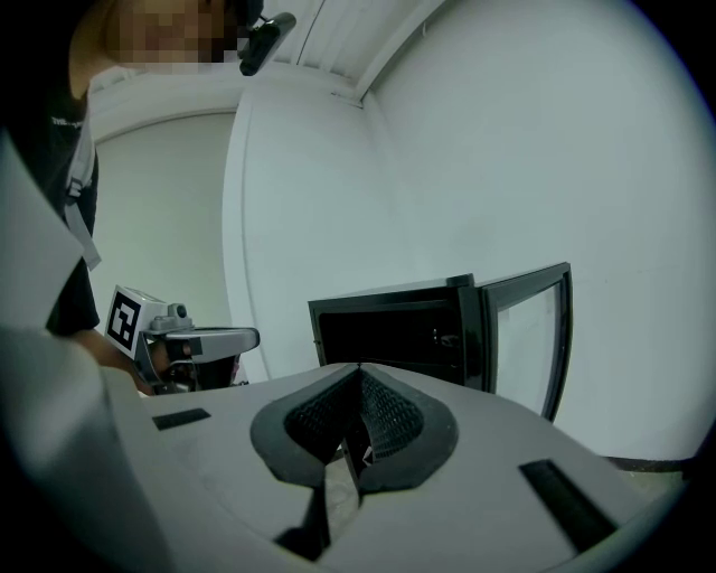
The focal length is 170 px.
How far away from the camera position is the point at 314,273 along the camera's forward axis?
841 mm

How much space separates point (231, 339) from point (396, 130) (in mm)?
1473

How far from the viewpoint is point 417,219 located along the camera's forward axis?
98.5 cm

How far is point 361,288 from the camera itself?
95.4cm

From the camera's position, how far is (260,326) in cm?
70.1

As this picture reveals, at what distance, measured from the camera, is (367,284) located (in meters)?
0.972

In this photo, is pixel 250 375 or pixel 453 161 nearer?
pixel 250 375

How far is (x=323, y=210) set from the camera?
890mm

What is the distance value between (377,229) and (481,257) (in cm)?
62.2

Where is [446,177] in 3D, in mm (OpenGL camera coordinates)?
(497, 602, -795)

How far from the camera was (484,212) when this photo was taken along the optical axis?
0.683m

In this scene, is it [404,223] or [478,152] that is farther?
[404,223]

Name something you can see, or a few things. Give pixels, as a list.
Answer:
- fridge (391, 325)

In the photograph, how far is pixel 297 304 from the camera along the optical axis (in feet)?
2.585

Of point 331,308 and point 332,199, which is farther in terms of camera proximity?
point 332,199

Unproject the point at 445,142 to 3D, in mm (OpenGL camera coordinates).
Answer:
(499, 812, -735)

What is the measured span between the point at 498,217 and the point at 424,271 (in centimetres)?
50.6

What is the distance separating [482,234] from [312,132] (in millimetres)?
1223
